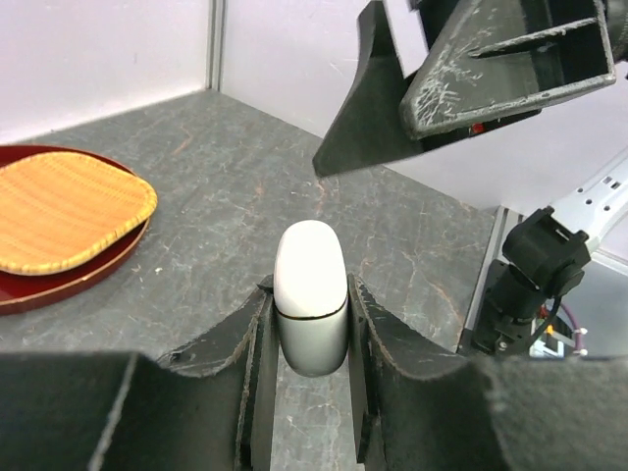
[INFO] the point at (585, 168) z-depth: 68 centimeters
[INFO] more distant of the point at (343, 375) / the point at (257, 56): the point at (257, 56)
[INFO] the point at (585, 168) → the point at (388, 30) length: 62 centimeters
